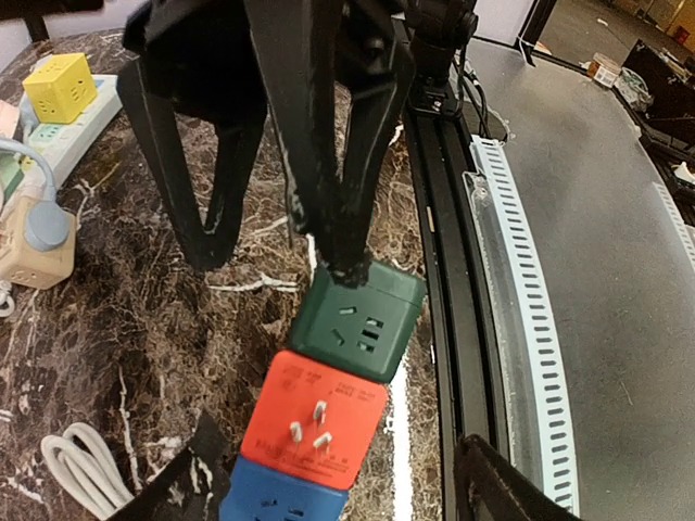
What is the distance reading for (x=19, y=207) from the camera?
0.680ft

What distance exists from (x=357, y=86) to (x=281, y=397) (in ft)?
0.493

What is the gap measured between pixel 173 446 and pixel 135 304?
116 mm

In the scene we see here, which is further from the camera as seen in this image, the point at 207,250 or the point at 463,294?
the point at 463,294

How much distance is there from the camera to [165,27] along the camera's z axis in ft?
0.311

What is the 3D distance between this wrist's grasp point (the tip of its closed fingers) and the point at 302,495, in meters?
0.098

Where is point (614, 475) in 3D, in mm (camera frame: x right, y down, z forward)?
(250, 194, 234)

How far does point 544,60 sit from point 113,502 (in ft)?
3.016

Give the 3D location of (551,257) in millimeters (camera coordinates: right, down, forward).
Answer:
(221, -4, 344)

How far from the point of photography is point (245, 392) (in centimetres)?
24.9

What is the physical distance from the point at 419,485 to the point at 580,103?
2.181 ft

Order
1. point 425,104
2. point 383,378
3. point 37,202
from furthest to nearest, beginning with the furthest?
point 425,104 → point 37,202 → point 383,378

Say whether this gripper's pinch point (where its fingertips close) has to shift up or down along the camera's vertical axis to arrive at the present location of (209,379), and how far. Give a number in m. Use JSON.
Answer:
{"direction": "down", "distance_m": 0.031}

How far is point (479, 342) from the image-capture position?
0.966 feet

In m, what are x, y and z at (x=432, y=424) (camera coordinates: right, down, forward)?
(0.070, 0.120, 0.252)

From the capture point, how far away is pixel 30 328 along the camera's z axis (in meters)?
0.240

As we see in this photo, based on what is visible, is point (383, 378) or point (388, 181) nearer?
point (383, 378)

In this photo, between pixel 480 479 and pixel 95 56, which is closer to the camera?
pixel 480 479

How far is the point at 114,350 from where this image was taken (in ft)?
0.812

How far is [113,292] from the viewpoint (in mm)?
270

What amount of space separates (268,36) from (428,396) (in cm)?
25.7

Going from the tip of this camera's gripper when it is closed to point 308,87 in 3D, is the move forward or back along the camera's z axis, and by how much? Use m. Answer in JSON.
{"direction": "back", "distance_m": 0.017}

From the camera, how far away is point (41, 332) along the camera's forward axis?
0.791ft

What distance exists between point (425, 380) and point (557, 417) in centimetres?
12.7

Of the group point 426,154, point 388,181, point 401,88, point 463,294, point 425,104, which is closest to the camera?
point 401,88

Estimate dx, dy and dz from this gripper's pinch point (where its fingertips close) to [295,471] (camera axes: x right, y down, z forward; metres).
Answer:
(-0.024, 0.053, 0.076)

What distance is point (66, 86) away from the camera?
292 mm
